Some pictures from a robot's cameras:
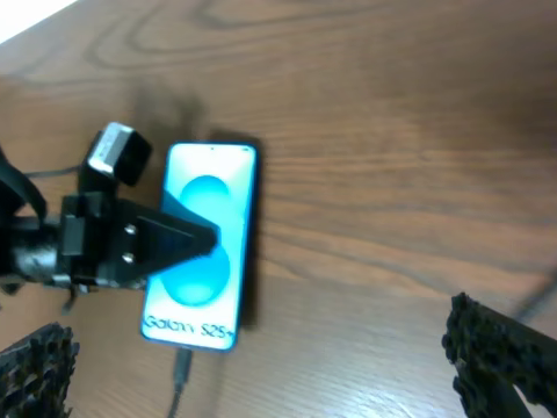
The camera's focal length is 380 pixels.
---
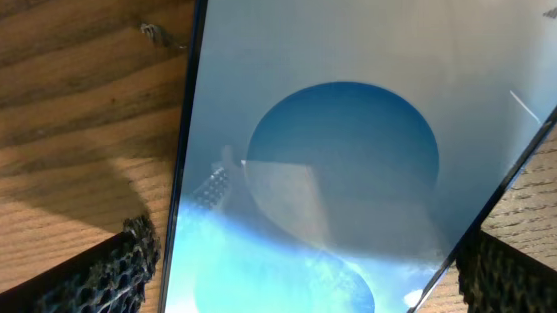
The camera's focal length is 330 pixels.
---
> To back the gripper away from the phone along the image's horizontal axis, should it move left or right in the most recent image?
left
